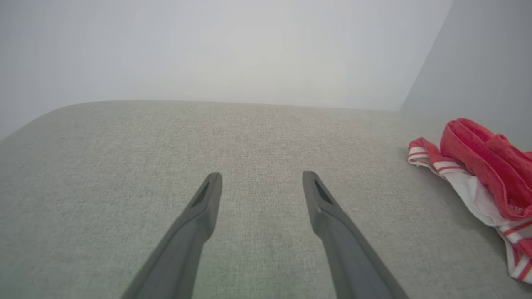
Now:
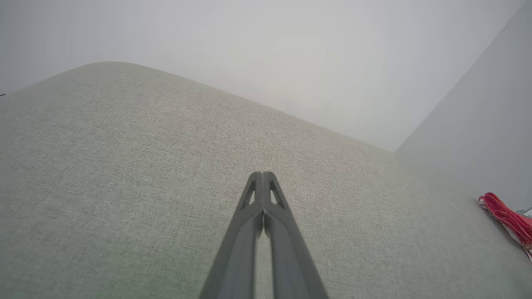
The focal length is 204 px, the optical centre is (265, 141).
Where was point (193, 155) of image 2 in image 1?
[142, 197]
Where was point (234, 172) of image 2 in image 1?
hidden
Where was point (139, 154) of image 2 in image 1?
[72, 217]
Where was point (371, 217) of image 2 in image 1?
[388, 207]
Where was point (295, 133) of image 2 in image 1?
[274, 125]
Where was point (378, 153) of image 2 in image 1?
[379, 117]
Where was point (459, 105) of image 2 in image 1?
[457, 34]
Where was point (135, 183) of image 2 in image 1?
[65, 261]
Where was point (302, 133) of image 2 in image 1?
[283, 122]
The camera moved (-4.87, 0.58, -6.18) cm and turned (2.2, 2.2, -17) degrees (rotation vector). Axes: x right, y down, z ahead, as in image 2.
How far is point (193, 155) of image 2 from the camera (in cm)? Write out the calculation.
Match in image 1: (142, 197)
Lens distortion: small
Without the rotation = (142, 197) rotated by (-2.2, -2.2, 17) degrees = (117, 166)
Parallax in x = 117 − 193 = -76 px
Pixels from centre = 117 − 265 = -148 px
Depth = (focal length × move right − pixels from centre × move ahead) / parallax = (204 × (-4.87) − (-148) × (-6.18)) / (-76) = (-993.48 − 914.64) / (-76) = -1908.12 / (-76) = 25.1 cm
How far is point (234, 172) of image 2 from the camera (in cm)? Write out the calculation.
Match in image 1: hidden, so can't triangulate
Depth ≈ 24.3 cm
